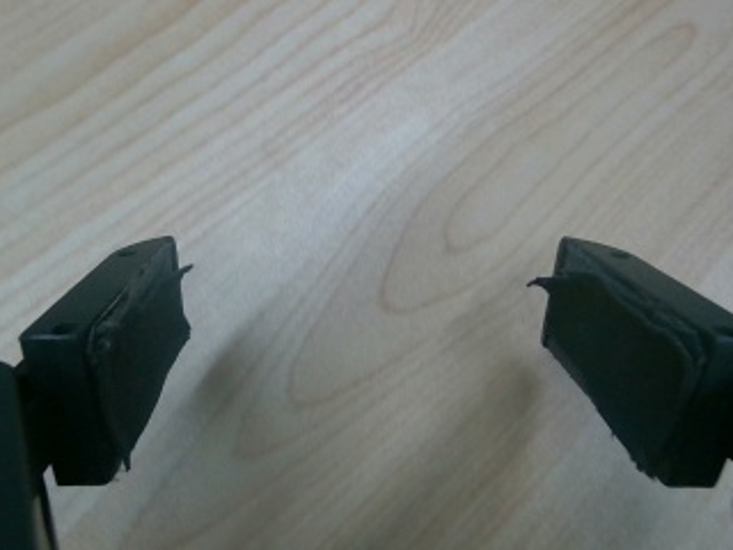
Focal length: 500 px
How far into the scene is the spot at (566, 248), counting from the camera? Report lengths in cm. I'd estimate 9.6 cm.
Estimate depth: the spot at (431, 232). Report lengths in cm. I'd say 12.3 cm.
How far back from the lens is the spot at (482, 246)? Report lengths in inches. 4.8 in or so.
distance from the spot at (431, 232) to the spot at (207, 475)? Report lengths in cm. About 7.5 cm apart.
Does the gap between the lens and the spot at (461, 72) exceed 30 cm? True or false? false
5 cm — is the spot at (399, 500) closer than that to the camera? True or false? false
